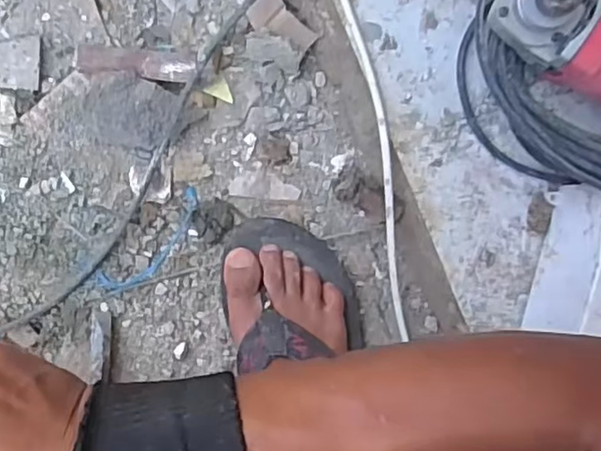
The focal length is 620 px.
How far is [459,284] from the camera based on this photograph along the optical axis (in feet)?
1.855

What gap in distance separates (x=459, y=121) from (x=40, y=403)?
406 mm

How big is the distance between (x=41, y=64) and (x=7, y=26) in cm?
4.2

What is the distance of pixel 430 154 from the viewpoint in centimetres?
54.6

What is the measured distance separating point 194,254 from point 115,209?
8.0 centimetres

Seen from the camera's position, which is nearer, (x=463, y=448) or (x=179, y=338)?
(x=463, y=448)

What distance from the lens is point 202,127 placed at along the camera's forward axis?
54.5 centimetres

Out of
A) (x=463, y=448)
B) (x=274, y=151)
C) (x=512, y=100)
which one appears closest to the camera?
(x=463, y=448)

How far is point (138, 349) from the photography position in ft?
1.754

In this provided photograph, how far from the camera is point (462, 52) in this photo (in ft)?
1.780

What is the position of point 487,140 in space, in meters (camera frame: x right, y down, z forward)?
(0.150, -0.070, 0.557)

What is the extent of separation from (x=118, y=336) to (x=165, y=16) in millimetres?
285

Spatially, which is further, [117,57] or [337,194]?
[337,194]

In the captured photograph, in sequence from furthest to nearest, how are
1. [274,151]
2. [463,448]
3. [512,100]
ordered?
[274,151] > [512,100] > [463,448]

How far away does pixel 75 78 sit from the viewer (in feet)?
1.681

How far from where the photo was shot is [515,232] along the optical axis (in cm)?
57.5

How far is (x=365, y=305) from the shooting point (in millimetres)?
582

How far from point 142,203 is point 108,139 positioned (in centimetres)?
6.4

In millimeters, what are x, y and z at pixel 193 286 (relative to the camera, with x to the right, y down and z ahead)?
(-98, 55, 547)

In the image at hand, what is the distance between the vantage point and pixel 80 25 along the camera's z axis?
1.684ft

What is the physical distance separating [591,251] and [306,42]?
283 millimetres

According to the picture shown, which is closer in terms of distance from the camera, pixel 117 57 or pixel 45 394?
pixel 45 394

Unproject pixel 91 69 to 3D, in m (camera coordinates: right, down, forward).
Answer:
(-0.176, -0.130, 0.502)
